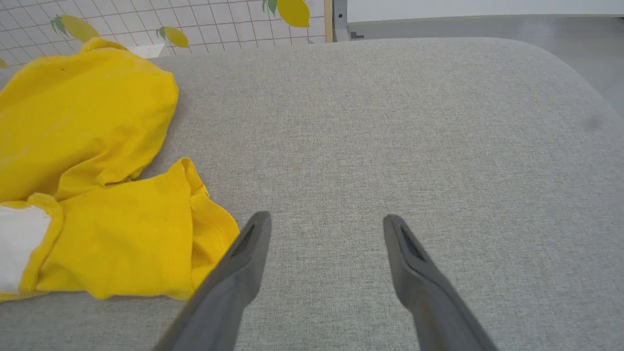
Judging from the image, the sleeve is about 0.117m long.
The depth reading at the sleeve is 0.166m.
